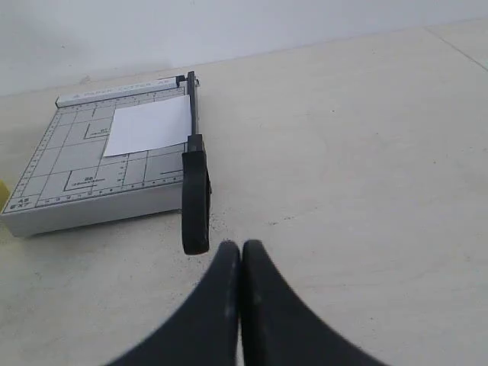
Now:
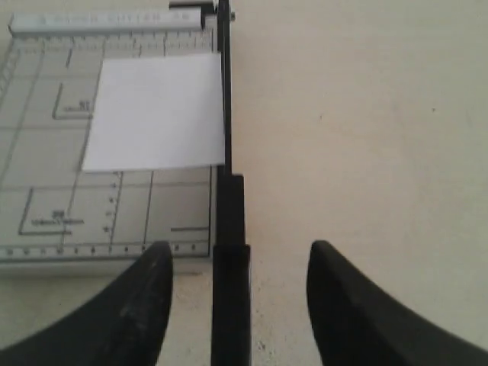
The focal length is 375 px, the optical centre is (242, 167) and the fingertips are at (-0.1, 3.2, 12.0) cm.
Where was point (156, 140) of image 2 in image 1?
[149, 137]
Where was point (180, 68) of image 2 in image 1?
[164, 105]
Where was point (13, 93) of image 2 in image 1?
[58, 132]
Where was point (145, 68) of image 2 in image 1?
[142, 108]
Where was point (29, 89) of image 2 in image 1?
[68, 129]
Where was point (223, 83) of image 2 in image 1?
[190, 106]
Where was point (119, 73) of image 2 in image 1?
[126, 113]
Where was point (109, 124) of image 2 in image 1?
[119, 135]
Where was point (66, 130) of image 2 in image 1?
[92, 142]
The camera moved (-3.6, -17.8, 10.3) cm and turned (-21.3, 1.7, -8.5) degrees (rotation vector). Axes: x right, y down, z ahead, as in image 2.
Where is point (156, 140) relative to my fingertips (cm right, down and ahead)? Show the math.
In image 1: (149, 137)
Lens distortion: small
Without the rotation = (149, 137) rotated by (21.3, -1.7, 8.5) degrees = (143, -32)
Shift in y = -32 - 140 = -172 px
Pixels from centre = -32 - 167 = -199 px
Depth = (focal length * move down - pixels from centre * move ahead) / shift = (375 * (-17.8) - (-199) * 10.3) / (-172) = (-6675 - (-2049.7)) / (-172) = -4625.3 / (-172) = 26.9 cm
Right of the camera = (x - centre x) * depth / focal length = (156 - 242) * 26.9 / 375 = -6.2 cm
Down from the camera = (y - centre y) * depth / focal length = (140 - 167) * 26.9 / 375 = -1.9 cm
Offset = (right, down, depth) - fingertips = (-6.2, -1.9, 26.9) - (-0.1, 3.2, 12.0) = (-6.1, -5.1, 14.9) cm
Between the fingers? no
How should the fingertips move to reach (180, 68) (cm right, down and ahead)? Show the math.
In image 1: (164, 105)
Lens distortion: small
Without the rotation = (164, 105) rotated by (21.3, -1.7, 8.5) degrees = (162, -71)
Shift in y = -71 - 68 = -139 px
Pixels from centre = -71 - 167 = -238 px
Depth = (focal length * move down - pixels from centre * move ahead) / shift = (375 * (-17.8) - (-238) * 10.3) / (-139) = (-6675 - (-2451.4)) / (-139) = -4223.6 / (-139) = 30.4 cm
Right of the camera = (x - centre x) * depth / focal length = (180 - 242) * 30.4 / 375 = -5.0 cm
Down from the camera = (y - centre y) * depth / focal length = (68 - 167) * 30.4 / 375 = -8.0 cm
Offset = (right, down, depth) - fingertips = (-5.0, -8.0, 30.4) - (-0.1, 3.2, 12.0) = (-4.9, -11.2, 18.4) cm
Between the fingers? no
